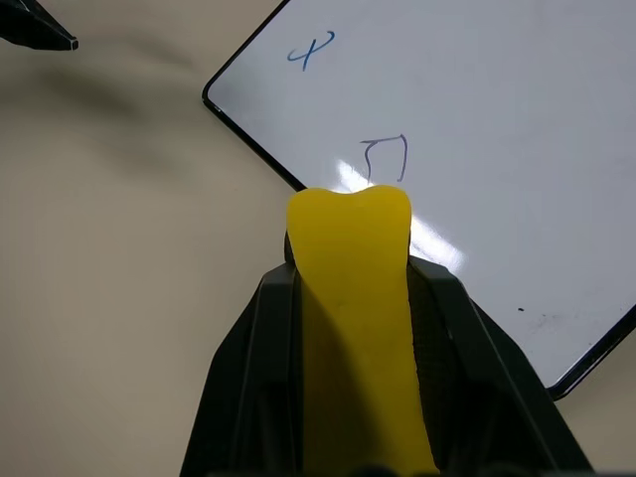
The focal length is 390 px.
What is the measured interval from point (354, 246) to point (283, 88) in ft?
0.629

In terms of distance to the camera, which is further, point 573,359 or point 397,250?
point 573,359

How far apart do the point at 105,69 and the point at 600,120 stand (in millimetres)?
321

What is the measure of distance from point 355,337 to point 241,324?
0.085 feet

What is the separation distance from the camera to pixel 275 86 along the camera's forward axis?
0.257 metres

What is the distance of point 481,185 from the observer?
0.190 m

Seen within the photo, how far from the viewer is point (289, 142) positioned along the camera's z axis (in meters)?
0.239

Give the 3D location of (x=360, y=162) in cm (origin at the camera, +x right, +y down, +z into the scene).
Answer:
(2.6, -4.2, 21.8)

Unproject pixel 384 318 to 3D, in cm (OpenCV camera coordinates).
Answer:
(1.6, 1.8, 8.7)

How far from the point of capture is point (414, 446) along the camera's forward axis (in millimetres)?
79

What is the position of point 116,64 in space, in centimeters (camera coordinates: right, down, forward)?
(-15.2, -13.5, 30.1)

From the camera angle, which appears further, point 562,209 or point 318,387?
point 562,209

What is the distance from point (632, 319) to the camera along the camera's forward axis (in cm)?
15.3

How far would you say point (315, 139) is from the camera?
0.765 feet

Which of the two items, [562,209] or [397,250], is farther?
[562,209]

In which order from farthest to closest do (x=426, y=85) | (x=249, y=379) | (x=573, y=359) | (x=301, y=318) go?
(x=426, y=85)
(x=573, y=359)
(x=301, y=318)
(x=249, y=379)

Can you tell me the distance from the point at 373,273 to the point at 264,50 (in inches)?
9.20

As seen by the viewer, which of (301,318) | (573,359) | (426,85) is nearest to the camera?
(301,318)

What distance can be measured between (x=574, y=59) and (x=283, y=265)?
191mm

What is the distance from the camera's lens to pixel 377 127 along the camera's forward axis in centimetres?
22.0

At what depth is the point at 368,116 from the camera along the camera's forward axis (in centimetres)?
22.5

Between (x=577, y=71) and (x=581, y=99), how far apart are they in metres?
0.016

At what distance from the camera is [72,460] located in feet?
0.460
